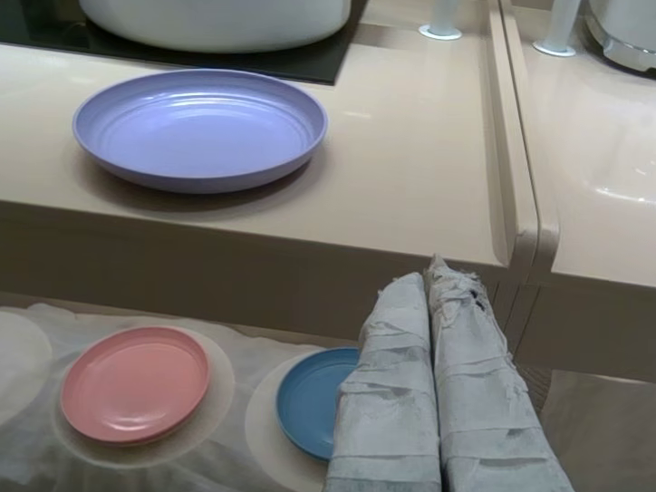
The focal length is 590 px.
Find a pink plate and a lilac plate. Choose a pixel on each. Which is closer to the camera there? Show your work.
Pink plate: pixel (137, 377), depth ~ 83.0 cm
Lilac plate: pixel (206, 132), depth ~ 50.1 cm
Compare the depths: 50.1 < 83.0
Closer to the camera: lilac plate
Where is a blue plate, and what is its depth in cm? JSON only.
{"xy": [306, 395], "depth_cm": 82.8}
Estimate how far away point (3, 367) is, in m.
0.839
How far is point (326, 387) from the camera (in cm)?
83.9
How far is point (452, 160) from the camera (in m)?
0.514
